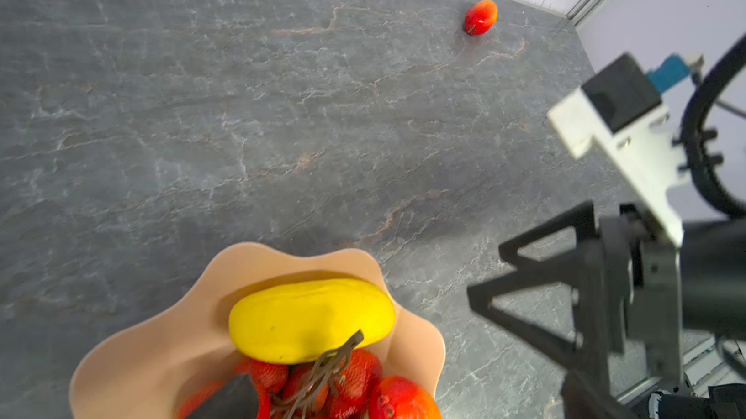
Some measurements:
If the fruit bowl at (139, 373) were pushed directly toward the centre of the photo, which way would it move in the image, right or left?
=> Right
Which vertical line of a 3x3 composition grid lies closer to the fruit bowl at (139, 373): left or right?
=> Left
